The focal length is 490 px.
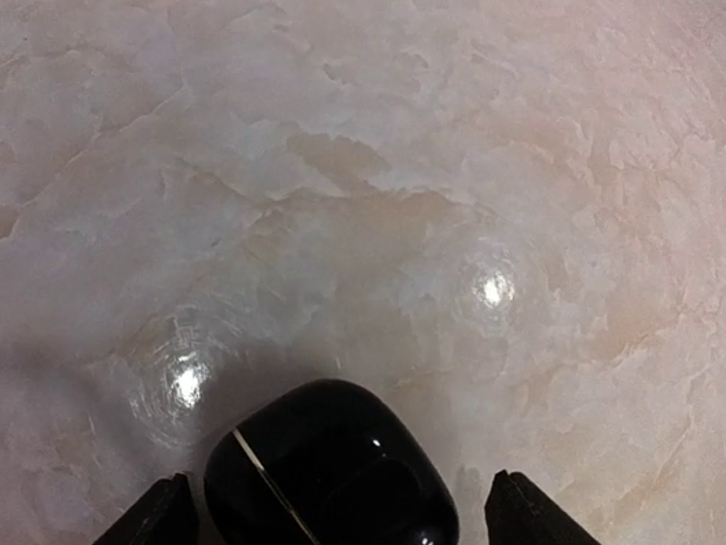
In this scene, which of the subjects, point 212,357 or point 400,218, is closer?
point 212,357

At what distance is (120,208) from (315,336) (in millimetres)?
60

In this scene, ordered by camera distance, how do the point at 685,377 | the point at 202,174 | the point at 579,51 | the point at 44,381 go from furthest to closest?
the point at 579,51
the point at 685,377
the point at 202,174
the point at 44,381

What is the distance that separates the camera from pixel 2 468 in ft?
0.285

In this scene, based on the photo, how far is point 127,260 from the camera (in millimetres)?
110

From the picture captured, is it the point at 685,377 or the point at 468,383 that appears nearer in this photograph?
the point at 468,383

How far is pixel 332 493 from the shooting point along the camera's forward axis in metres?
0.085

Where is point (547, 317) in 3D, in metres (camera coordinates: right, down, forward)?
(0.054, 0.013, 0.135)

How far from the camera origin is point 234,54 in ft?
0.441

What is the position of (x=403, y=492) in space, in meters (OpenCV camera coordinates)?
(0.008, 0.043, 0.090)

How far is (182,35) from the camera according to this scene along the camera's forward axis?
0.433 feet

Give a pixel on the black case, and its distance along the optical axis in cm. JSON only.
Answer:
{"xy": [348, 516], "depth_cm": 8.5}

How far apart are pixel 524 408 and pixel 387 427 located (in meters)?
0.050

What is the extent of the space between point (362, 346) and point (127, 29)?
121 millimetres

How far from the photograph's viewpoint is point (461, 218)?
13.7cm

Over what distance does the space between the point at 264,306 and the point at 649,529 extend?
14.1 cm

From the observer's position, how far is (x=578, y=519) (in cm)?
12.0

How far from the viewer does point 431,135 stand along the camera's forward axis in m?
0.143
